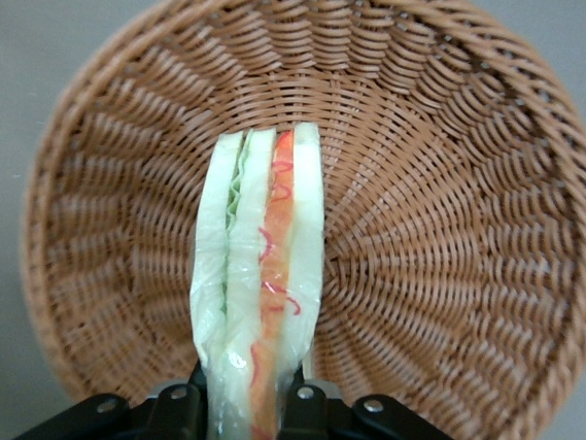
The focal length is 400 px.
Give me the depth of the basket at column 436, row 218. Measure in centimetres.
22.9 cm
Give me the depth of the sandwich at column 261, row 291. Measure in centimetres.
14.3 cm
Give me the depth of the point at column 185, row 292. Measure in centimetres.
24.5 cm
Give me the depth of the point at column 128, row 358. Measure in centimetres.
24.1 cm
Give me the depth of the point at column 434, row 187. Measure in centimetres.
22.7 cm
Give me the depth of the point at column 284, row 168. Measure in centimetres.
16.7 cm
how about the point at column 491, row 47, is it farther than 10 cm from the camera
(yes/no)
Yes
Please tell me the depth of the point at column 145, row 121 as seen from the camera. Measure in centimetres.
21.8 cm
